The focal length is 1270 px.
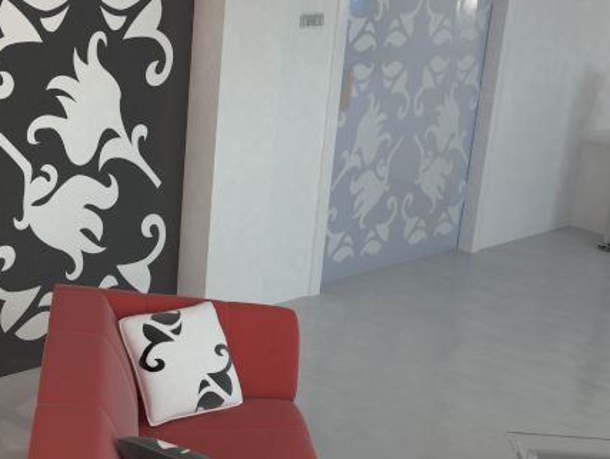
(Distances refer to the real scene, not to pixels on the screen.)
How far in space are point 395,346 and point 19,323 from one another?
193cm

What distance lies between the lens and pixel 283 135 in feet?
21.6

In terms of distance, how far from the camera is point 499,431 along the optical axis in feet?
18.2

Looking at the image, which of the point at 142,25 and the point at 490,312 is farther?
the point at 490,312

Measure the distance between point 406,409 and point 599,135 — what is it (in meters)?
3.75

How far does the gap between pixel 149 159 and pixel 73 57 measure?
2.23 ft

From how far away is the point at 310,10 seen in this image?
6.51 m

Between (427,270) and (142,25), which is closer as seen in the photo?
(142,25)

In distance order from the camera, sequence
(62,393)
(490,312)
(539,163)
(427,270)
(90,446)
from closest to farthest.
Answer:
(90,446), (62,393), (490,312), (427,270), (539,163)

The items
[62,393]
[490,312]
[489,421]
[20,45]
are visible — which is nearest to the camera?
[62,393]

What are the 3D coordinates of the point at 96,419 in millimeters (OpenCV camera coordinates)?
(-591, 539, 3540)

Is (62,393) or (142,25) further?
(142,25)

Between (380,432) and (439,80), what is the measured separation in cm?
285

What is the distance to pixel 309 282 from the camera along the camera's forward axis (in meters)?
7.05

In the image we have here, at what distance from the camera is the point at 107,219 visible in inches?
229

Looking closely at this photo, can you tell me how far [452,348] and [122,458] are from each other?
3.18m

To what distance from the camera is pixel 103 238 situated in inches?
230

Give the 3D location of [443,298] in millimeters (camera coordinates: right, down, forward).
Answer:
(774, 390, 7237)

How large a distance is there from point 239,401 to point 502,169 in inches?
160

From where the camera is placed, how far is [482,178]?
8038mm

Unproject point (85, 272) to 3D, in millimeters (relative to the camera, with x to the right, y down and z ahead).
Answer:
(-1015, 195, 5796)

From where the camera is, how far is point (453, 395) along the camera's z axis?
19.3 ft

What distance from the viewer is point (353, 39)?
6958 millimetres
